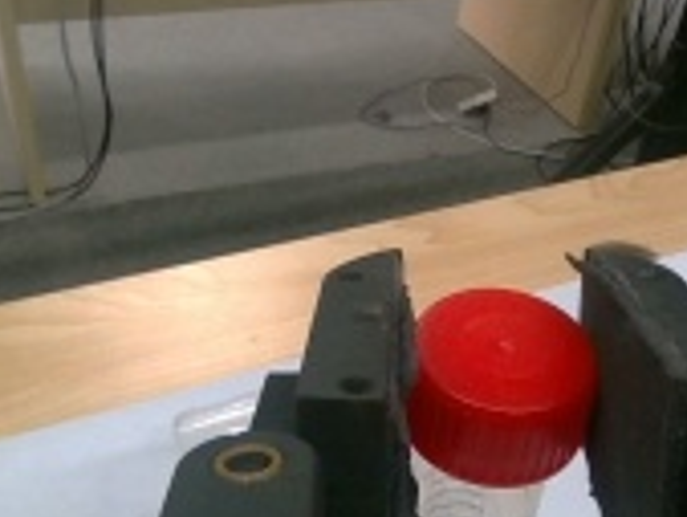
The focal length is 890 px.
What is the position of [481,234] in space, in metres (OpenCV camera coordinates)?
(0.079, -0.013, 0.499)

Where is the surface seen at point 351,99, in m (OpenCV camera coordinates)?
(0.023, -0.360, 2.050)

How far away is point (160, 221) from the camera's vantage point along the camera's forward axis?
63.71 inches

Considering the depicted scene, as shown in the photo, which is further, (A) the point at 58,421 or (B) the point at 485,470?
(A) the point at 58,421

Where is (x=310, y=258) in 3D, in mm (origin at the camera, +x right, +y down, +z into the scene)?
(-16, 1, 469)

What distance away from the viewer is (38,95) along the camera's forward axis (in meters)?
1.91

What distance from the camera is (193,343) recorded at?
0.41 m

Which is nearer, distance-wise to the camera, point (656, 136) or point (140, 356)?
point (140, 356)

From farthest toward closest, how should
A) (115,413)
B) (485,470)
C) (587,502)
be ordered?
(115,413) → (587,502) → (485,470)

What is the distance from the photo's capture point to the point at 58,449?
33.5 cm

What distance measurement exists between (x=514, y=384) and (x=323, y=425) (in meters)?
0.03

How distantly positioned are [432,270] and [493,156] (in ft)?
4.77

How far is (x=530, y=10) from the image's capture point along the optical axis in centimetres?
205.1

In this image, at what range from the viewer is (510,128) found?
198.3 cm

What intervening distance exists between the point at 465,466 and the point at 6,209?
164.3 centimetres

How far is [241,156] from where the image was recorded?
181.5 centimetres

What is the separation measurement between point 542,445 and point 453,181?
67.64 inches

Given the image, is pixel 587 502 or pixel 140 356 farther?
pixel 140 356

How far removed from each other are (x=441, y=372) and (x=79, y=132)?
182.1 centimetres

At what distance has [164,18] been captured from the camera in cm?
232.6

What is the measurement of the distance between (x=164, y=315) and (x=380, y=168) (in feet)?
4.62

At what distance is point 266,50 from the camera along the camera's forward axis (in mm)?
2227

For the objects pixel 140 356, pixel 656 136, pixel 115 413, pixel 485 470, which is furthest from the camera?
pixel 656 136
